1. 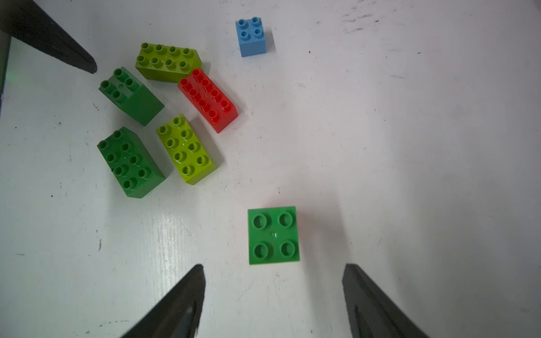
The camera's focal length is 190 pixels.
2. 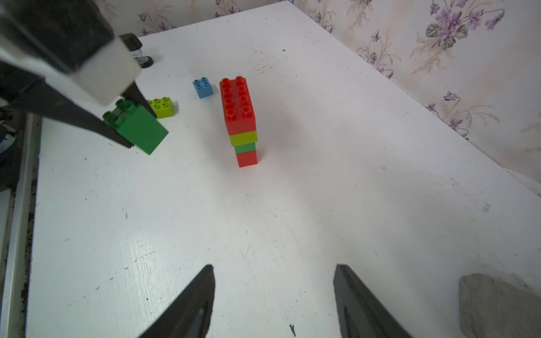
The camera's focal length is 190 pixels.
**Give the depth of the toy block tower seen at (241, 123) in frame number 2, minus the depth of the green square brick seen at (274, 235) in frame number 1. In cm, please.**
9.0

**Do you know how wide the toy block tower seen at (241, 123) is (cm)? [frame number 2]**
3.3

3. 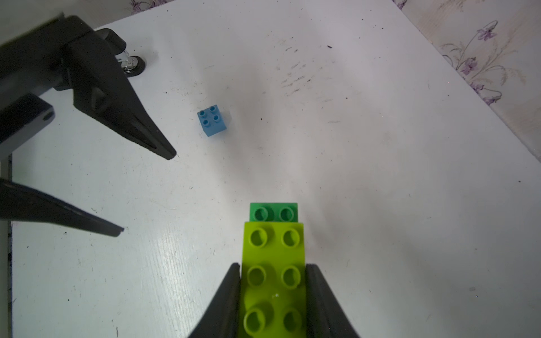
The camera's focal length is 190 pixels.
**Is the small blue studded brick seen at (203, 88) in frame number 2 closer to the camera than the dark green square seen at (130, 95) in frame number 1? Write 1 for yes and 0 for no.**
0

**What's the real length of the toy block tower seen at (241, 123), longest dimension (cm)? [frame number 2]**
13.1

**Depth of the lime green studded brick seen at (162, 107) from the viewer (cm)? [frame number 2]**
36.7

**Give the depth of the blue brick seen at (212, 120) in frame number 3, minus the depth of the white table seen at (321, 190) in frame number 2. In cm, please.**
-4.9

